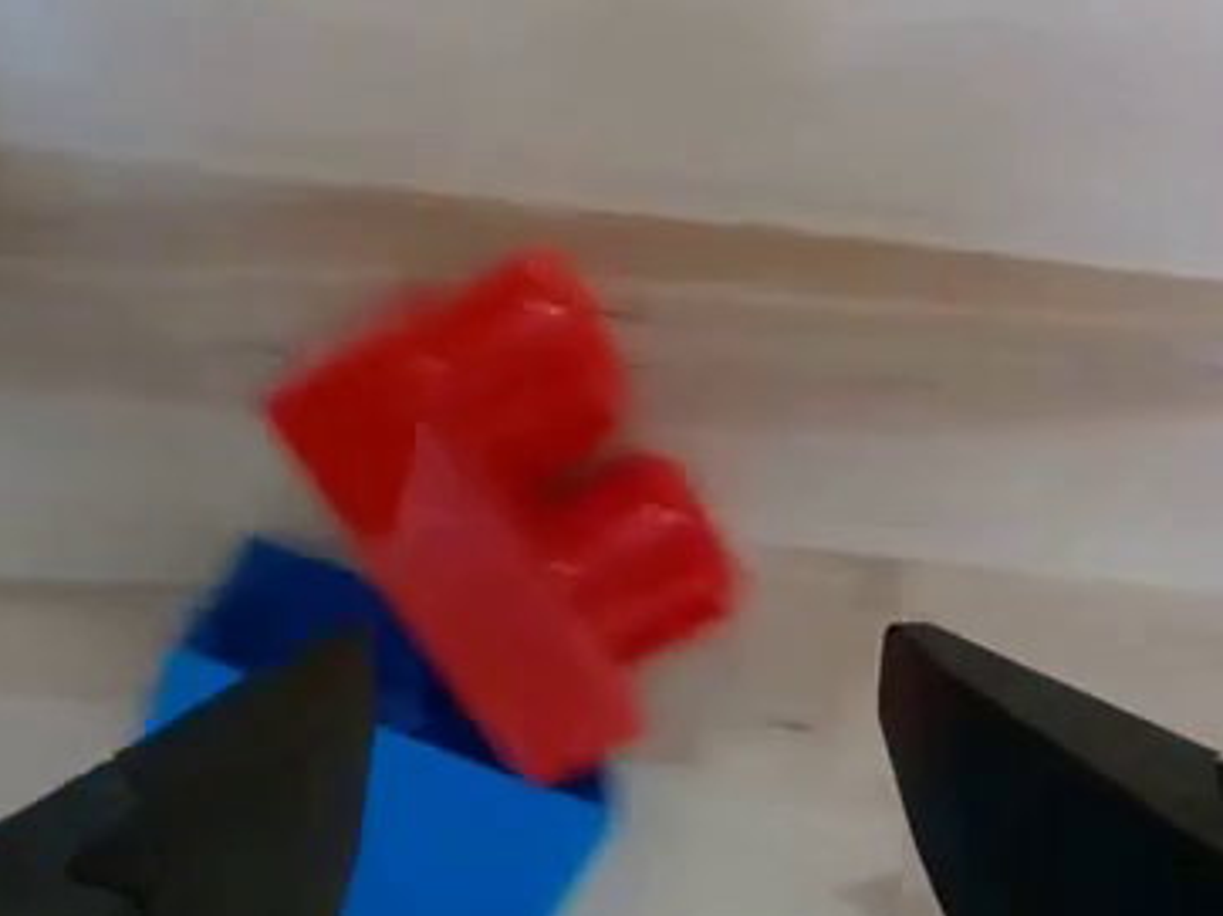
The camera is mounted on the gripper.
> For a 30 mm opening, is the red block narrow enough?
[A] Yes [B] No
[B]
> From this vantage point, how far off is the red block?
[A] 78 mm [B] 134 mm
[B]
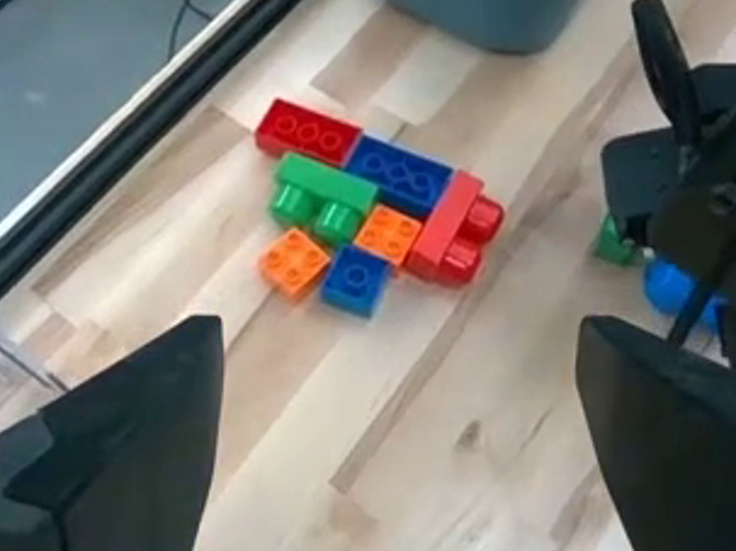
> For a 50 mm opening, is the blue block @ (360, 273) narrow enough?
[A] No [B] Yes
[B]
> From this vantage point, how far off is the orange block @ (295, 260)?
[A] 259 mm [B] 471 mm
[B]
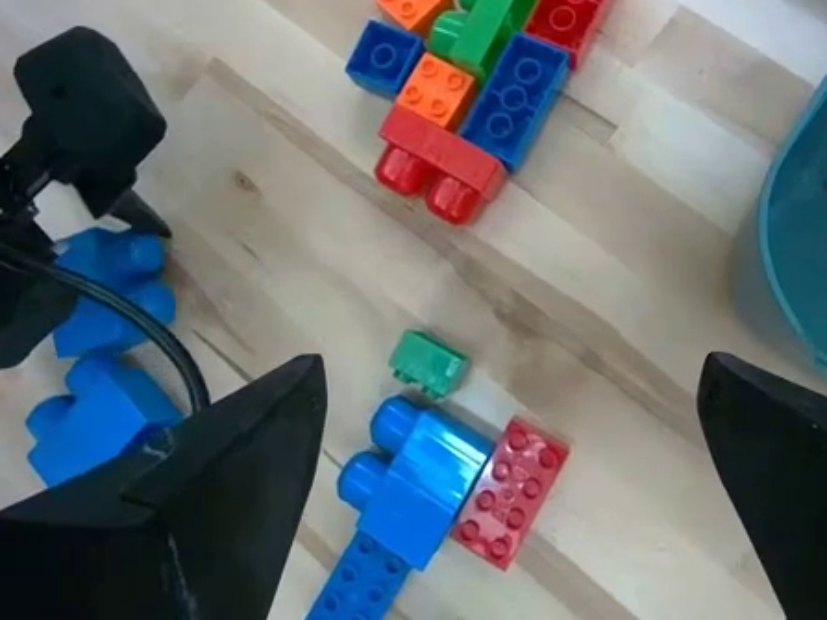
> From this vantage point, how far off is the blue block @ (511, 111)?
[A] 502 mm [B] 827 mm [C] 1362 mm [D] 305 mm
[D]
